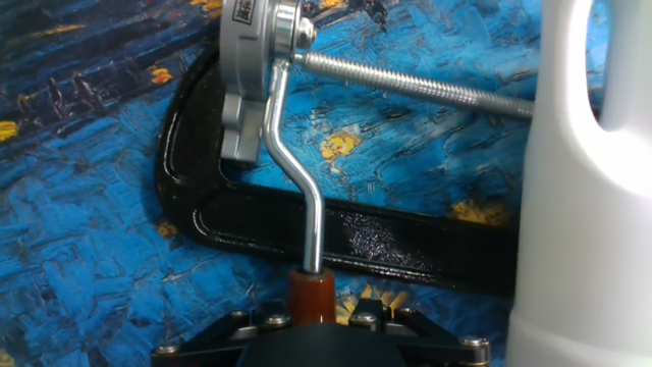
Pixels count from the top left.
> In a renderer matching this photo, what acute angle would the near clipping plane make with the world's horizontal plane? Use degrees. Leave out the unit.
5
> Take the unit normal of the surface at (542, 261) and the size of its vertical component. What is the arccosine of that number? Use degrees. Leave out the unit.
70
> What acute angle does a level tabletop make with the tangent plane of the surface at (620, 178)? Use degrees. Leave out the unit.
29
